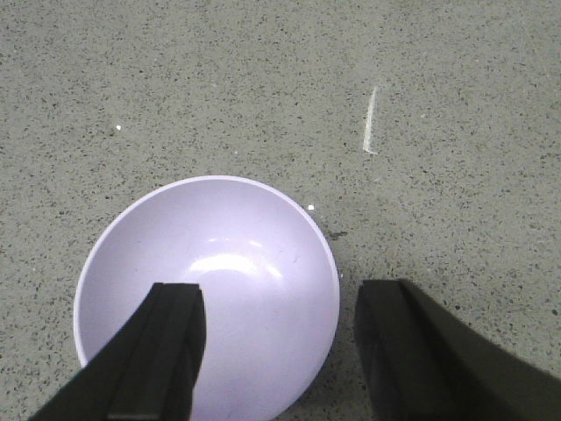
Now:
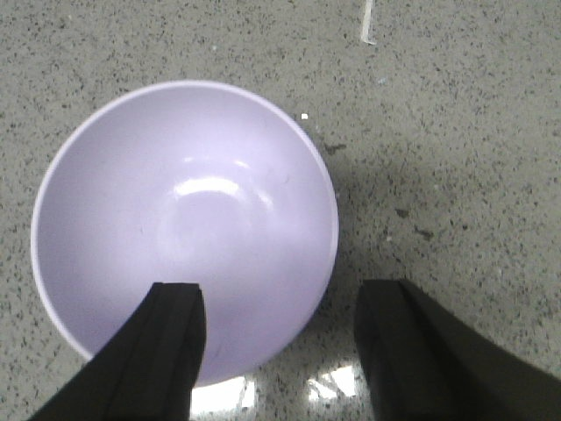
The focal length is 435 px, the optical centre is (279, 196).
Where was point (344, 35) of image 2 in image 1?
[344, 144]
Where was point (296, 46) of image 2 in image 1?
[304, 152]
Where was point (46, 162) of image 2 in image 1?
[87, 243]
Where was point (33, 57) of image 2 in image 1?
[85, 158]
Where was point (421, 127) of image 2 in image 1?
[412, 218]
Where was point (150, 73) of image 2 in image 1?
[181, 171]
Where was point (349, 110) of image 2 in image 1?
[349, 203]
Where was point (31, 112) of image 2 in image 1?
[79, 202]
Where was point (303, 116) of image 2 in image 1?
[310, 207]
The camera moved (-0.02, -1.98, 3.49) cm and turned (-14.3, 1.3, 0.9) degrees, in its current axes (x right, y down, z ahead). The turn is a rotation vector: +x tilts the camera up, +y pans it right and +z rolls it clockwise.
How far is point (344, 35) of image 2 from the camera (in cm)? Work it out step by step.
Same point in image 1: (344, 144)
Lens distortion: small
Corrected for the turn = (344, 144) rotated by (14.3, -1.3, -0.9) degrees = (336, 27)
Disparity in x = 336 - 344 = -8 px, too small to triangulate
Depth ~ 27.8 cm
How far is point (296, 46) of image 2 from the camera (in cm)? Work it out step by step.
Same point in image 1: (304, 152)
Lens distortion: small
Corrected for the turn = (304, 152) rotated by (14.3, -1.3, -0.9) degrees = (294, 37)
Disparity in y = 37 - 46 = -9 px, too small to triangulate
Depth ~ 27.5 cm
